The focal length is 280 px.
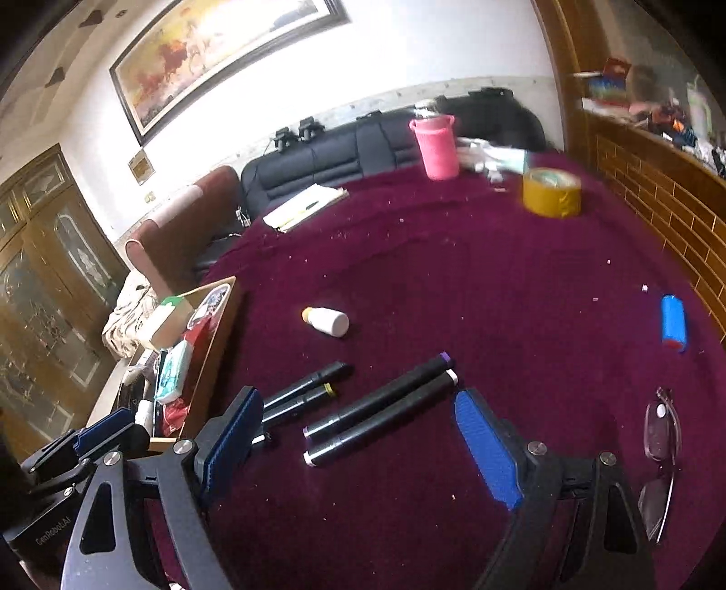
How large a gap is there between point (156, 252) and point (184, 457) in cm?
152.3

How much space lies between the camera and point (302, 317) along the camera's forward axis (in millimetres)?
349

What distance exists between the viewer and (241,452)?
0.276ft

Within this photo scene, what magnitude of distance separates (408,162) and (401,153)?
0.07m

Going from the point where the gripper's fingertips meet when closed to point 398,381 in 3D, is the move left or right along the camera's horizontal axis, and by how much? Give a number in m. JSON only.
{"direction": "right", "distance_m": 0.034}

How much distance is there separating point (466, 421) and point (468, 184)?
0.55 metres

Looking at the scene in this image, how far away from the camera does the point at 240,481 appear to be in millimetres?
221

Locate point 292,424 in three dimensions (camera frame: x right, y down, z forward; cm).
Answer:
(-6.5, 11.1, 25.6)

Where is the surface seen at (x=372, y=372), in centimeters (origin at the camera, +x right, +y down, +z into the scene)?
(1.4, 5.9, 27.1)

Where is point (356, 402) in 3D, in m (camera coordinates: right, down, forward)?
(-0.002, 0.079, 0.236)

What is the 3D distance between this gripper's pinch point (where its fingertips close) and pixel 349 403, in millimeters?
135

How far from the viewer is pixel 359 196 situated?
62.6 cm

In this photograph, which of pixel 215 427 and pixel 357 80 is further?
pixel 357 80

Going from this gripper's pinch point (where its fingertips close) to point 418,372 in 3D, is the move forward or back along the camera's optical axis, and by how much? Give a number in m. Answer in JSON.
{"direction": "forward", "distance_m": 0.109}

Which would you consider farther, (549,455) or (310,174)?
(310,174)

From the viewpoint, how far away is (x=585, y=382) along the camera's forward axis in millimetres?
179

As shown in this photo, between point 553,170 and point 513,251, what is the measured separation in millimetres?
236

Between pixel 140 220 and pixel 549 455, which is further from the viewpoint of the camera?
pixel 140 220

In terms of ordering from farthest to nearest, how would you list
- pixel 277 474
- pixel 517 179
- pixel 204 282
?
pixel 204 282 → pixel 517 179 → pixel 277 474

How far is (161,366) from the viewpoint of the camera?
317 millimetres

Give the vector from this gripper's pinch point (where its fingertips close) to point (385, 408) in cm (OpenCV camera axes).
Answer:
(2.2, 4.5, 9.8)

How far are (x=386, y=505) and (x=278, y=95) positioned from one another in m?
2.02

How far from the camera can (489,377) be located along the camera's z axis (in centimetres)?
22.4

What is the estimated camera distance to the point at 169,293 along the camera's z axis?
128.3 cm

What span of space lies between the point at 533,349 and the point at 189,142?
2.42 meters

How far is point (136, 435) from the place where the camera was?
0.385 ft

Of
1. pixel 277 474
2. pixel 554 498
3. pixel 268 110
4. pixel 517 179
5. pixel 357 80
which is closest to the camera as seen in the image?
pixel 554 498
